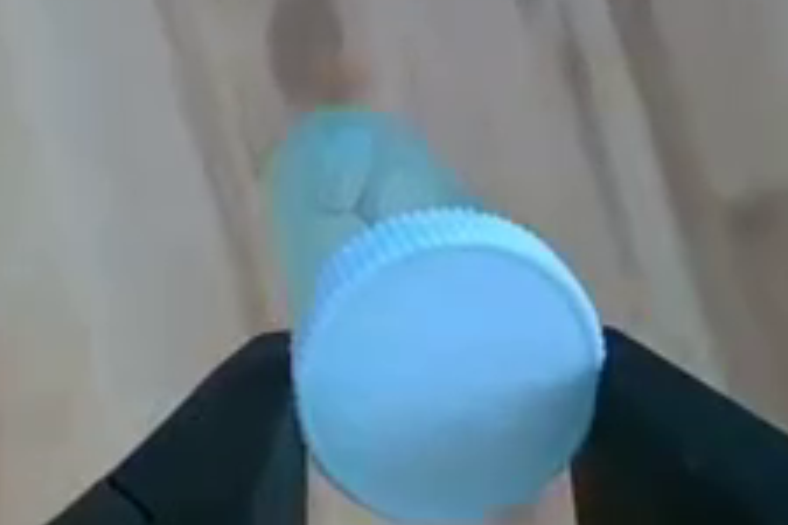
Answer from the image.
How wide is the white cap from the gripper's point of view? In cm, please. 2.5
